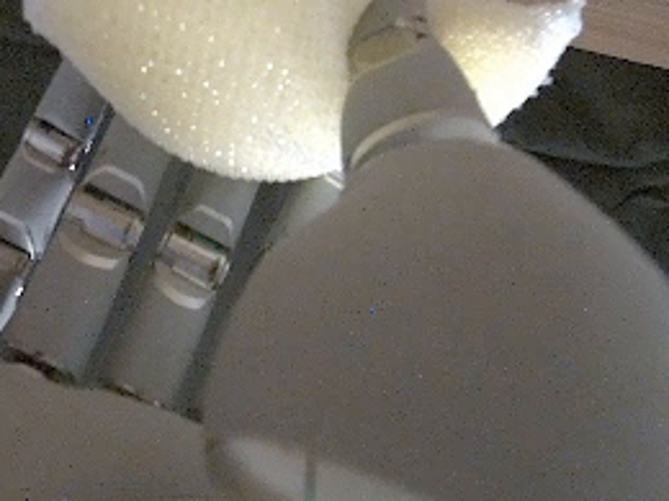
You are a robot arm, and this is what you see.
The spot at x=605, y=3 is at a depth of 42.8 cm.
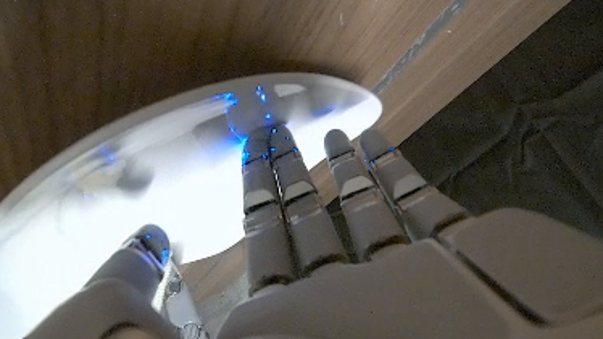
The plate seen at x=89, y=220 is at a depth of 11.8 cm.
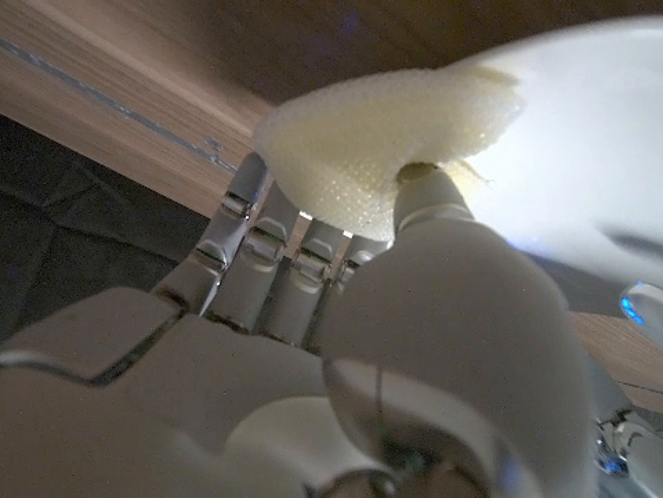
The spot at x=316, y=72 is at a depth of 9.8 cm.
